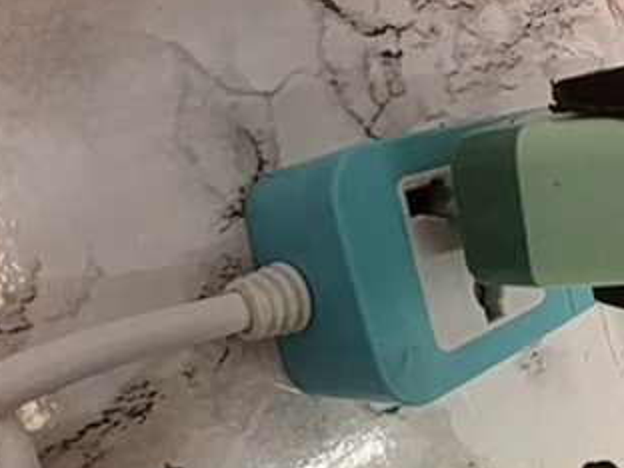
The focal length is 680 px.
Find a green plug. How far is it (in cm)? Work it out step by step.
Pixel: (573, 203)
Edges: (600, 119), (600, 285)
Span in the image = 285 - 119 = 166 px
Physical span ≈ 2.5 cm
Depth = focal length * physical span / span in the image = 680 * 2.5 / 166 = 10.2 cm
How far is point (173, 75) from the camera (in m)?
0.131
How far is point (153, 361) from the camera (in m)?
0.116
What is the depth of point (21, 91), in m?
0.110
